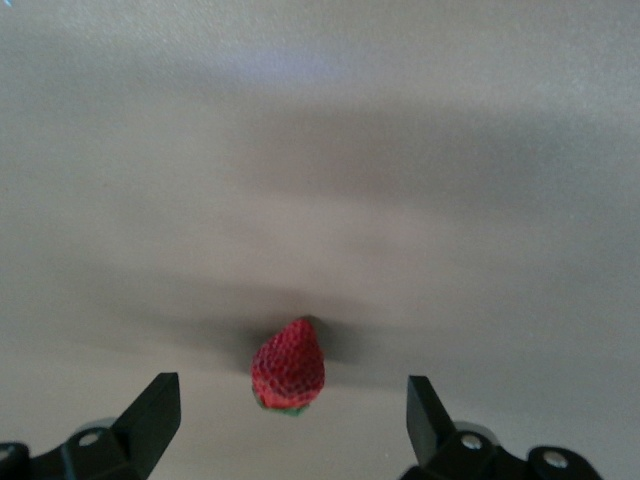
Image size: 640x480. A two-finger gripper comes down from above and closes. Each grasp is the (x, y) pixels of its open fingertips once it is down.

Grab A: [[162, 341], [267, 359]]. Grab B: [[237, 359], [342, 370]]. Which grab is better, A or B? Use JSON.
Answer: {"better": "B", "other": "finger_hits_object"}

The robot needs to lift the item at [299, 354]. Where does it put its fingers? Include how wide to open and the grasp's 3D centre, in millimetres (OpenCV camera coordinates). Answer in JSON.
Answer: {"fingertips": [[231, 345], [350, 364]], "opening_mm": 54, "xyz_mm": [-14, 51, 172]}

